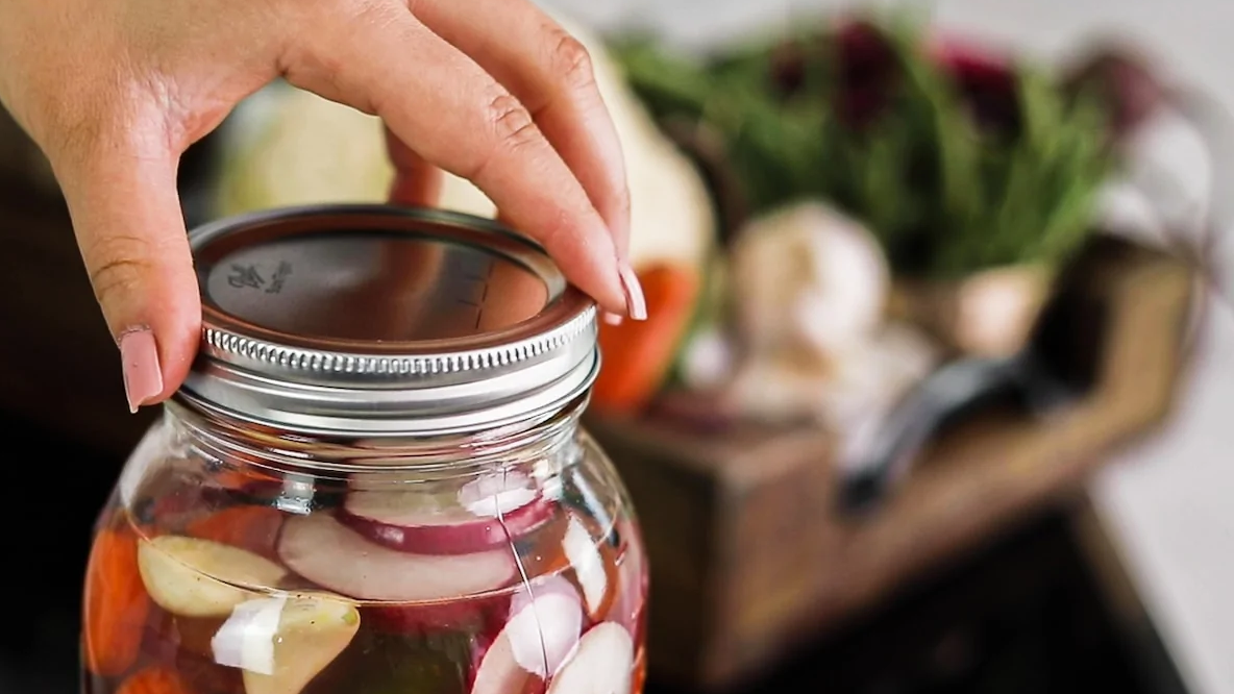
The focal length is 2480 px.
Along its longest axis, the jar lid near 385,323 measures 82 millimeters.
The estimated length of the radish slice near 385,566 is 49 millimeters.
